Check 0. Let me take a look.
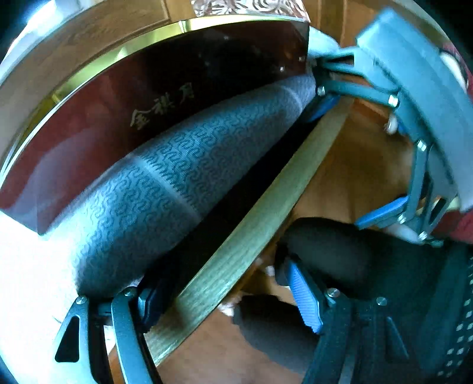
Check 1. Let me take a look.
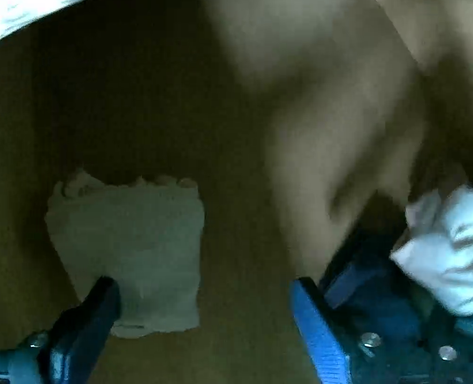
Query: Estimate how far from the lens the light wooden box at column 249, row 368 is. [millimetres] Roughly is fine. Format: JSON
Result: {"estimate_mm": 134}
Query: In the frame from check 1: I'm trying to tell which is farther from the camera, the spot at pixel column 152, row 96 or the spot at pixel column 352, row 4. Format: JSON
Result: {"estimate": "spot at pixel column 352, row 4"}
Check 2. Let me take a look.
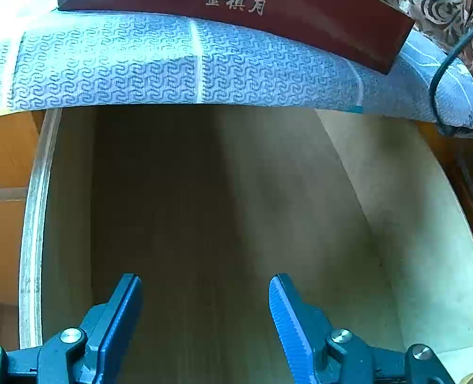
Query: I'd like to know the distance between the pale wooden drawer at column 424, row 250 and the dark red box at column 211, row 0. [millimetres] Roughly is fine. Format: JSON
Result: {"estimate_mm": 279}
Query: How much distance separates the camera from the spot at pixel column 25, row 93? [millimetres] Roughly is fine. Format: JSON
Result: {"estimate_mm": 114}
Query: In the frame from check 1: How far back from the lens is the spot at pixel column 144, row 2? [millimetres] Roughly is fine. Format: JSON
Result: {"estimate_mm": 163}
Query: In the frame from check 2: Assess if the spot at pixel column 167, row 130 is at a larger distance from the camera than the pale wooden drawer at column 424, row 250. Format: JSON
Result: {"estimate": true}
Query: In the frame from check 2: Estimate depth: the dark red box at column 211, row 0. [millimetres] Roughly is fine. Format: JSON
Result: {"estimate_mm": 160}
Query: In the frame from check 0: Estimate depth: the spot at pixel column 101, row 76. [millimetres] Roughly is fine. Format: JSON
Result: {"estimate_mm": 46}
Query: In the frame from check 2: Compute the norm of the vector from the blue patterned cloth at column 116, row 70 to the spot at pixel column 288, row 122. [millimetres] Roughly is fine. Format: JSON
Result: {"estimate_mm": 283}
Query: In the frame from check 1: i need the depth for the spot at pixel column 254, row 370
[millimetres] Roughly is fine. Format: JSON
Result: {"estimate_mm": 134}
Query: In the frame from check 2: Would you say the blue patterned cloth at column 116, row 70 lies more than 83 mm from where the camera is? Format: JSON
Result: {"estimate": true}
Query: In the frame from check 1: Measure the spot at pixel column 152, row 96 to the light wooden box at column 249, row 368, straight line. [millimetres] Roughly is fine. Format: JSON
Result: {"estimate_mm": 157}
